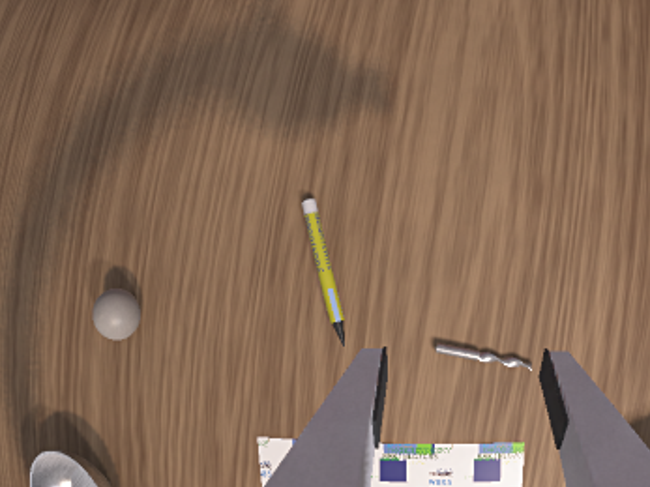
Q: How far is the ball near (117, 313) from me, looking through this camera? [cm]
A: 35.2 cm
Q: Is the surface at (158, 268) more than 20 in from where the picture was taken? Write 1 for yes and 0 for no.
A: 0
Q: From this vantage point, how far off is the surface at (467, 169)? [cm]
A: 33.3 cm
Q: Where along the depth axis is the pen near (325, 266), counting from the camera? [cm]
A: 34.1 cm
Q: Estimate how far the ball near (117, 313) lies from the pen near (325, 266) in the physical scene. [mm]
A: 174 mm
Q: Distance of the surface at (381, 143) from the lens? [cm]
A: 35.1 cm
